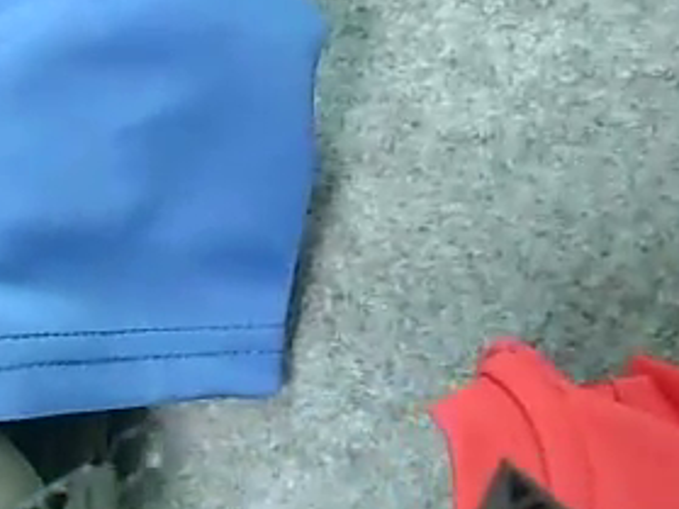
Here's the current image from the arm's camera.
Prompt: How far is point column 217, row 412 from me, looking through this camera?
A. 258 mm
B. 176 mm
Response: A

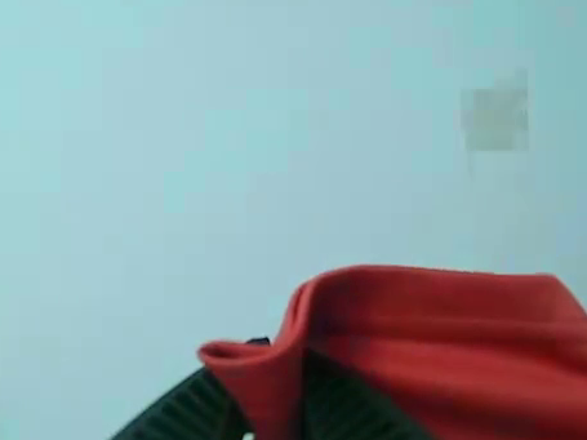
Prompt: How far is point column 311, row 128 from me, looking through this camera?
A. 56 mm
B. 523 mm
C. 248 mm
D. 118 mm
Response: B

